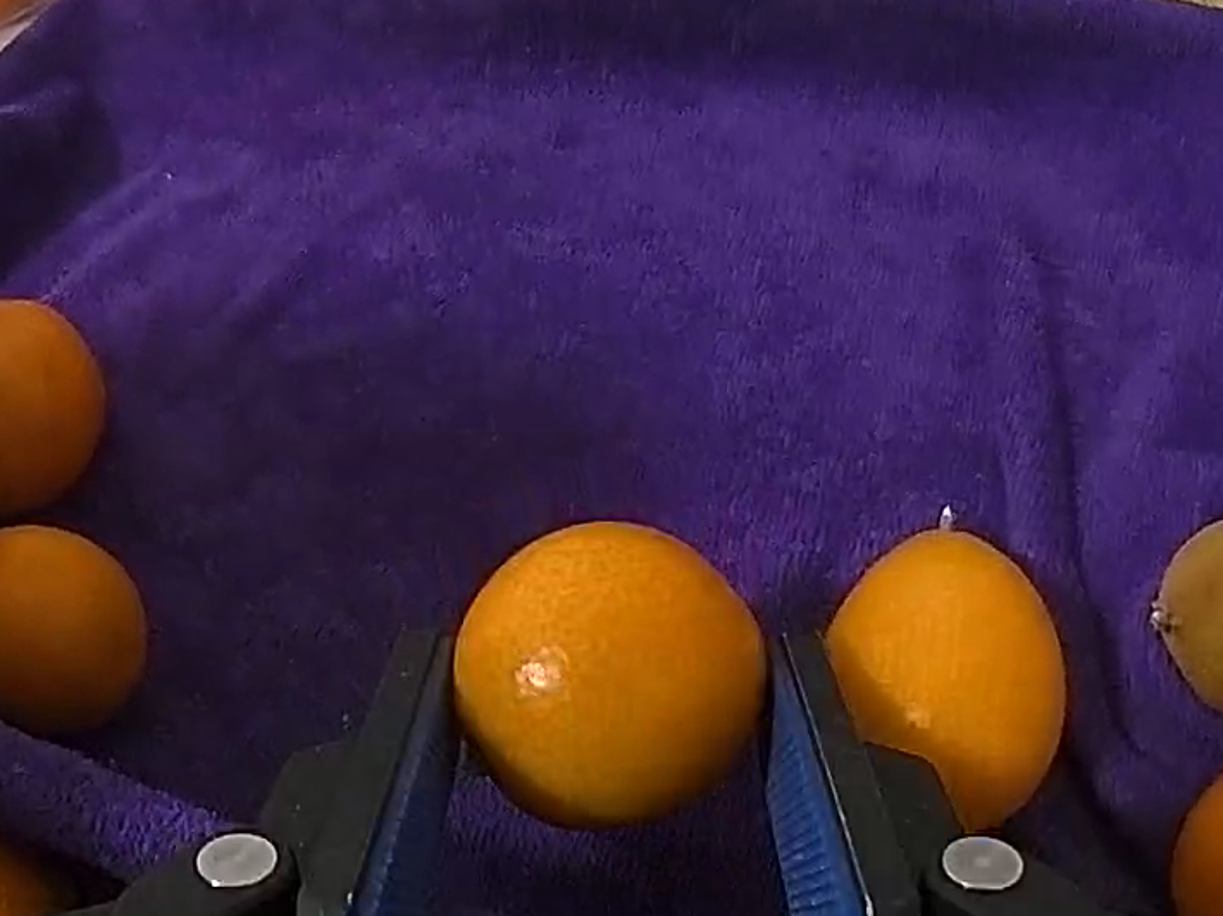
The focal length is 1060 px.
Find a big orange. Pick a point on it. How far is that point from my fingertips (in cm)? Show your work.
Where the fingertips would meet: at (618, 686), depth ≈ 12.9 cm
Big orange: at (603, 662), depth ≈ 10.4 cm
Ahead = object depth − fingertip depth = 10.4 − 12.9 = -2.5 cm
Right of the fingertips ≈ -0.2 cm
Down from the fingertips ≈ -1.0 cm
Distance = √(ahead² + right² + down²) = √((-2.5)² + (-0.2)² + (-1.0)²) = 2.7 cm
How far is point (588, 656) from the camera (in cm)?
10.4
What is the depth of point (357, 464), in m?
0.178
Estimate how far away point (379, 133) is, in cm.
24.5
